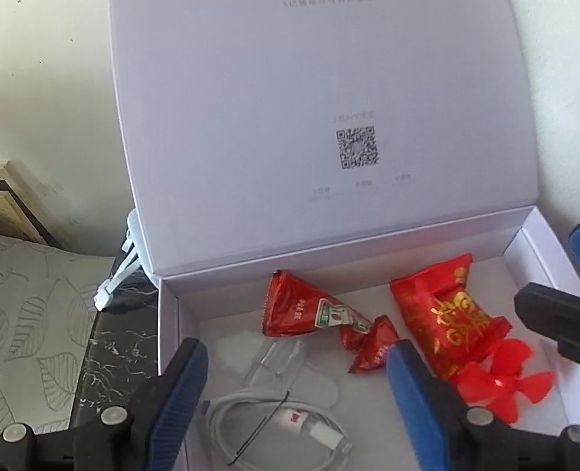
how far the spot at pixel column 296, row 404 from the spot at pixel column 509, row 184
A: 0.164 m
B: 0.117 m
A
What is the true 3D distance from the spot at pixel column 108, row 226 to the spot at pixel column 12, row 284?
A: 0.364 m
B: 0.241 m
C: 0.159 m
B
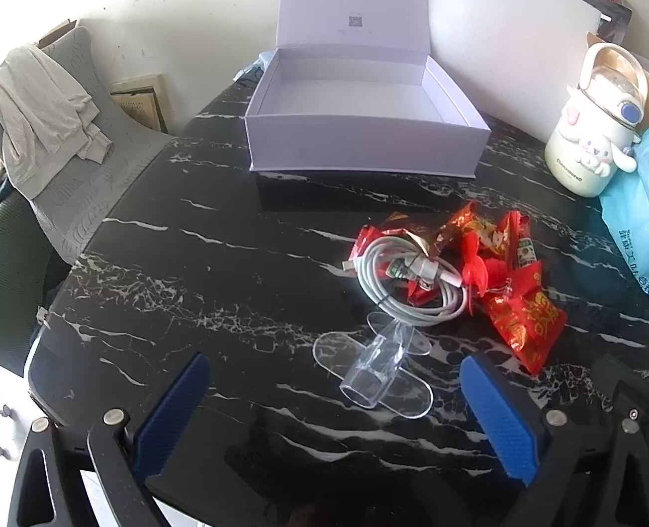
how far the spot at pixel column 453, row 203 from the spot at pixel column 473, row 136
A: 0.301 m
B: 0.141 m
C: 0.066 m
C
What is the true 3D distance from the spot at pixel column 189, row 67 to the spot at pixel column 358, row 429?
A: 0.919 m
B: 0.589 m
A
